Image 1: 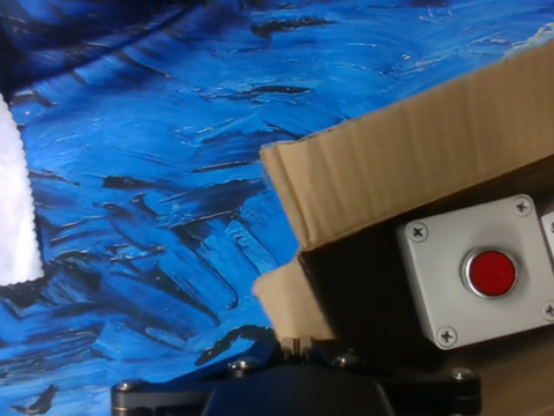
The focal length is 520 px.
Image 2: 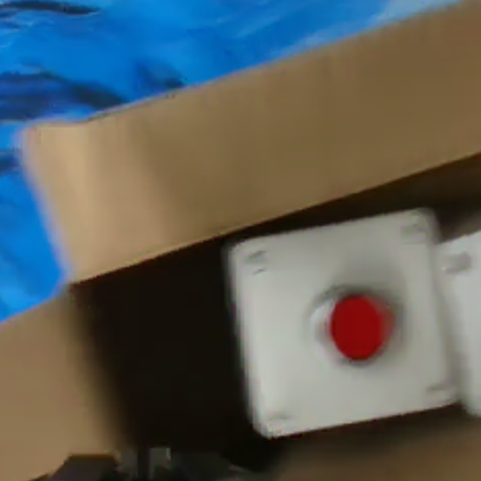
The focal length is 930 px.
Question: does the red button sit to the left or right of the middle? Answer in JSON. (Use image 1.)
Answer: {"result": "right"}

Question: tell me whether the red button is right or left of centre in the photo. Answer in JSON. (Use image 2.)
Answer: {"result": "right"}

